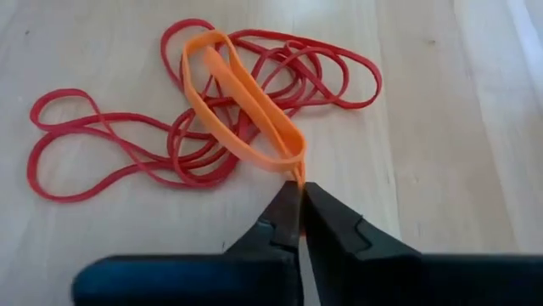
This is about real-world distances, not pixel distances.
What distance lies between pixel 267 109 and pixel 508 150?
0.116 meters

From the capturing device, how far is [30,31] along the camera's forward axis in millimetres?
133

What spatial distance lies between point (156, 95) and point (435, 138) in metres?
0.132

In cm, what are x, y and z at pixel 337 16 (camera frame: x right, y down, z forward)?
(3.7, -7.5, 15.2)

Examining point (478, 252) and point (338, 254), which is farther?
point (478, 252)

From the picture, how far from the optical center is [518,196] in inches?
4.78

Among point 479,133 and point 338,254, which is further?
point 479,133

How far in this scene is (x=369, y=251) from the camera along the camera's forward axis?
5.8 centimetres

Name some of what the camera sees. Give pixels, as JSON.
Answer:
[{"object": "orange rubber band", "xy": [242, 101]}]

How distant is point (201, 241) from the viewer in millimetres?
106

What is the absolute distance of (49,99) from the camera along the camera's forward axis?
0.397 ft

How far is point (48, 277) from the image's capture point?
9.8cm

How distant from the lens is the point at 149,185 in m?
0.112

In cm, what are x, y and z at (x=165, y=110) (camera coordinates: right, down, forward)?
(-4.7, -1.9, 12.4)

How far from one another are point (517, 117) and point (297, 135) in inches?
4.56

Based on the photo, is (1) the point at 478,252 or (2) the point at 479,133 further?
(2) the point at 479,133

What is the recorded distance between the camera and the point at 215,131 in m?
0.112

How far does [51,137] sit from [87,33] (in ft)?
0.185
